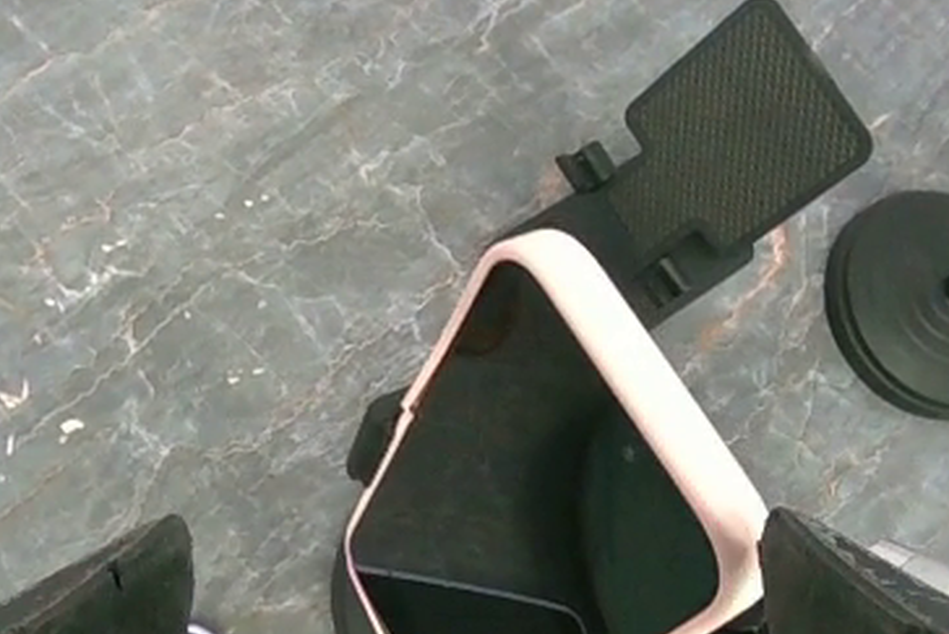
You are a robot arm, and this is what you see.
**Check whether the end effector's approach axis comes within 20 mm of the pink case at (551, 491).**
no

**Report the depth value at the pink case at (551, 491).**
194 mm

